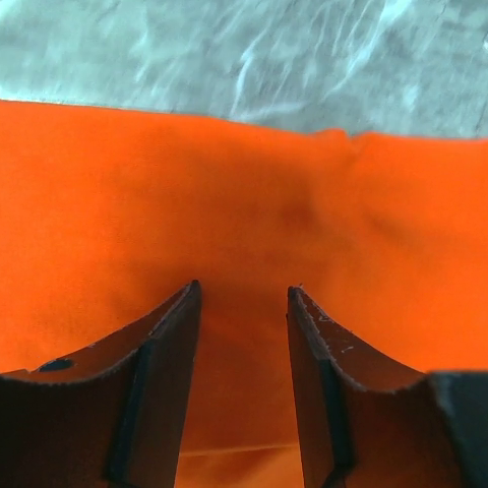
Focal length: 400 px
[request] What's the approach distance from the fingertips to the orange cloth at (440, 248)?
(A) 3 cm
(B) 7 cm
(C) 14 cm
(D) 2 cm
[reply] (A)
[request] How much do the fingers need to go left or right to get in line with the orange cloth?
(A) left by 9 cm
(B) right by 9 cm
[reply] (B)
